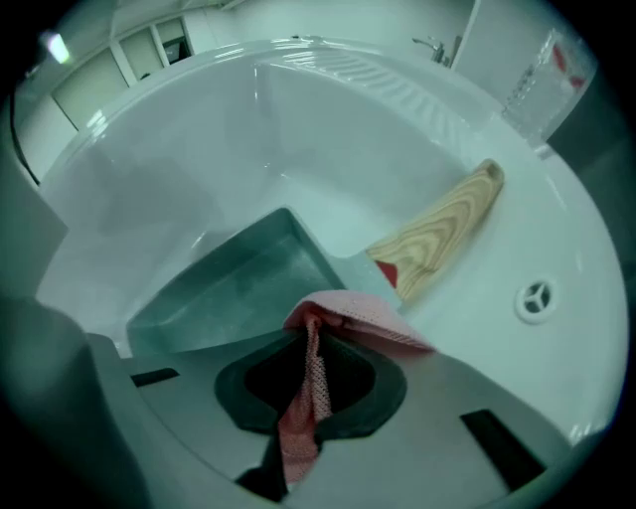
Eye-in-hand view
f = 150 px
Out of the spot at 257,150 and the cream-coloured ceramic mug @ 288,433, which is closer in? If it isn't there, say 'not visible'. not visible
Find the depth of the white sink @ 297,119. [centimetres]
If it isn't there, say 'not visible'. 12.8cm
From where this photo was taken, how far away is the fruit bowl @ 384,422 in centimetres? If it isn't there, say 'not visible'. not visible
From the spot at 417,173, how far is the spot at 300,193 in centimetres? 12.3cm
For this image, determine the depth of the spot at 408,286. [centimetres] 7.8cm
Depth estimate for the square grey-green metal pan @ 238,282, please. [centimetres]
If it isn't there, say 'not visible'. 12.8cm
